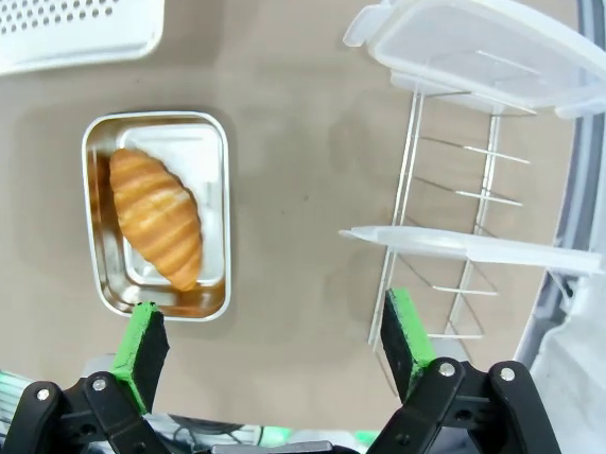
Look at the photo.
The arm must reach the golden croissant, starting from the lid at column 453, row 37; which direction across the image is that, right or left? left
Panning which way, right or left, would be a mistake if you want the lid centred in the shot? left
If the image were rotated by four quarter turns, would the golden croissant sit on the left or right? left
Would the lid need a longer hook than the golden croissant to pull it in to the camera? no
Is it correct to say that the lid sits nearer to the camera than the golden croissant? yes
